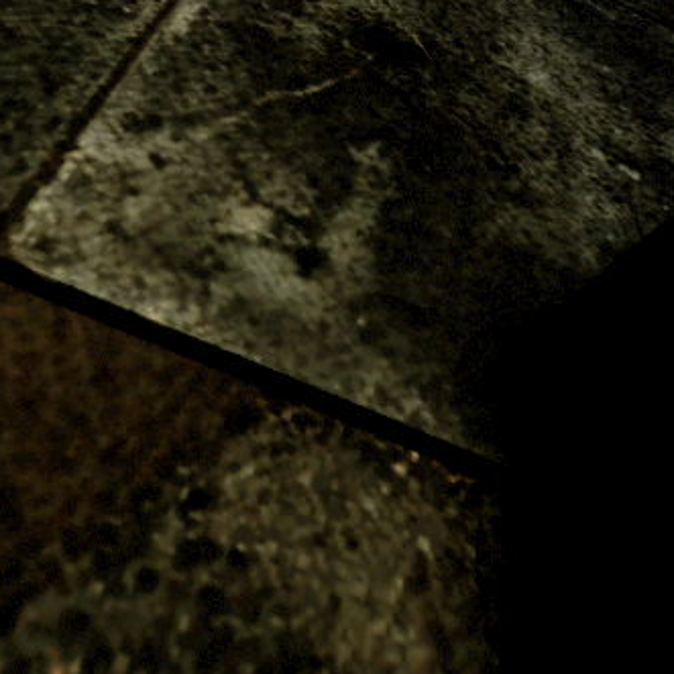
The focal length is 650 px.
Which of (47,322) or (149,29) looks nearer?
(47,322)

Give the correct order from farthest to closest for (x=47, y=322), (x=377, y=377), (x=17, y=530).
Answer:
(x=377, y=377) → (x=47, y=322) → (x=17, y=530)

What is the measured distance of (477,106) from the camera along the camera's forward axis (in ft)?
11.0

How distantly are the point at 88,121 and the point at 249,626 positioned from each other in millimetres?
1766

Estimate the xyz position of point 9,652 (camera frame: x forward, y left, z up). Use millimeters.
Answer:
(1449, 726, -690)

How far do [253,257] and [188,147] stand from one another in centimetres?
54

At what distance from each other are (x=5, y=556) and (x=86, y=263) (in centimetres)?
88

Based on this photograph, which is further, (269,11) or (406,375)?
(269,11)

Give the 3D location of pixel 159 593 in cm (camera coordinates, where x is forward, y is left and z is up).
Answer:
(164, 44, -62)

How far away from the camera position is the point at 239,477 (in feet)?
6.10

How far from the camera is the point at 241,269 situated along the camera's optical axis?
7.29ft

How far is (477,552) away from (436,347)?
0.69 metres

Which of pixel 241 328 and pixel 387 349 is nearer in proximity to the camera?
pixel 241 328

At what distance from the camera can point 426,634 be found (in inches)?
73.7

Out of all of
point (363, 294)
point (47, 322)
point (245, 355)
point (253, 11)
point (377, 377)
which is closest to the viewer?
point (47, 322)

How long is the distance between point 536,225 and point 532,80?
1.21 meters

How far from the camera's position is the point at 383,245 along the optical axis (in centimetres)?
256

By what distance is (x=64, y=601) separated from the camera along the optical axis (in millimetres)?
1538

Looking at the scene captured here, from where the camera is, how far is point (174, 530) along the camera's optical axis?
5.64ft

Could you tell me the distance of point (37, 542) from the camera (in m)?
1.57

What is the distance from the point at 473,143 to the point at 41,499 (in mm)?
2482

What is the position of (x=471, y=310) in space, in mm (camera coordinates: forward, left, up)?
(2568, -507, 112)

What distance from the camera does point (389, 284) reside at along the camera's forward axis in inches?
97.2
